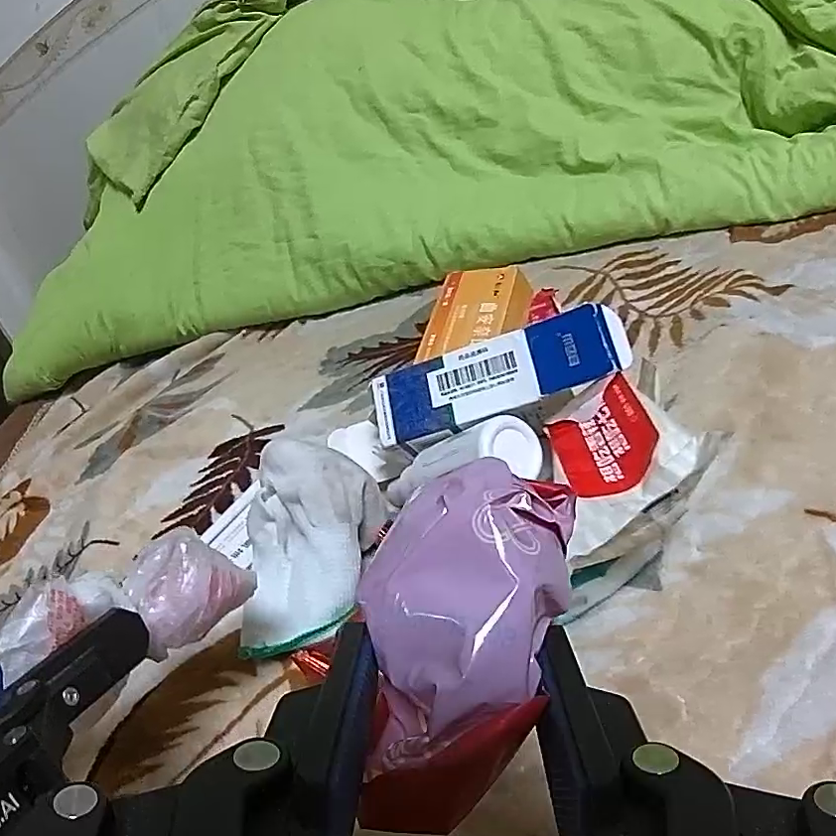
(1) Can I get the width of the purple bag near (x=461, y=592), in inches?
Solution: 1.4 in or so.
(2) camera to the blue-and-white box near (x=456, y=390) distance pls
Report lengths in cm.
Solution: Approximately 26.6 cm.
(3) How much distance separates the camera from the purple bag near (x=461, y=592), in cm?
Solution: Close to 11.3 cm.
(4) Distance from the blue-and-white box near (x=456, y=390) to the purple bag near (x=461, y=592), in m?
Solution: roughly 0.165 m
